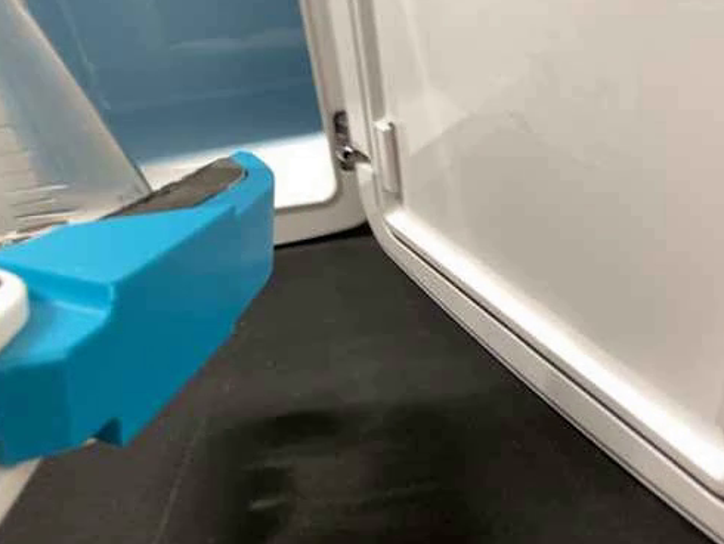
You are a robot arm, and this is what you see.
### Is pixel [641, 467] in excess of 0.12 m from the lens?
Yes.

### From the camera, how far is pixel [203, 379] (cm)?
Around 30.2 cm.

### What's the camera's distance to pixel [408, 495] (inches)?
Around 9.2 in.

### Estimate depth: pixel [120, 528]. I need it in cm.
Around 24.2 cm.

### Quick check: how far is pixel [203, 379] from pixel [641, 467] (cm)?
Around 19.0 cm.

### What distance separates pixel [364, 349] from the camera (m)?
Around 0.300 m.

